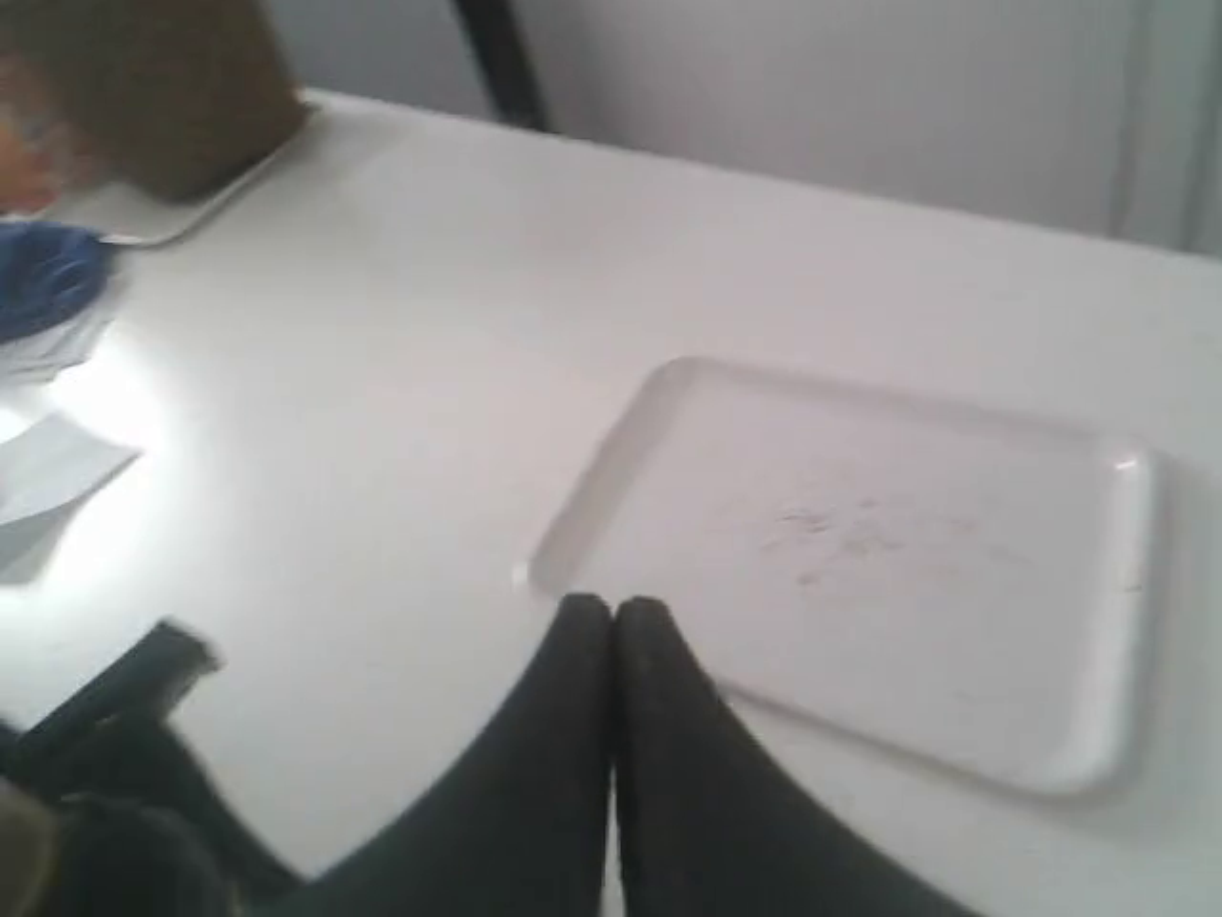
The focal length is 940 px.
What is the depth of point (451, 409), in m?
0.578
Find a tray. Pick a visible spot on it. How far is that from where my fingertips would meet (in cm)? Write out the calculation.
Where the fingertips would meet: pixel (604, 669), depth ≈ 12.0 cm
Tray: pixel (913, 574), depth ≈ 42.7 cm
Ahead = object depth − fingertip depth = 42.7 − 12.0 = 30.7 cm
Right of the fingertips ≈ 13.8 cm
Down from the fingertips ≈ 3.8 cm
Straight-line distance = √(ahead² + right² + down²) = √(30.7² + 13.8² + 3.8²) = 33.9 cm
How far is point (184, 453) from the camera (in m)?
0.595
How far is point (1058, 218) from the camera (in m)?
1.029
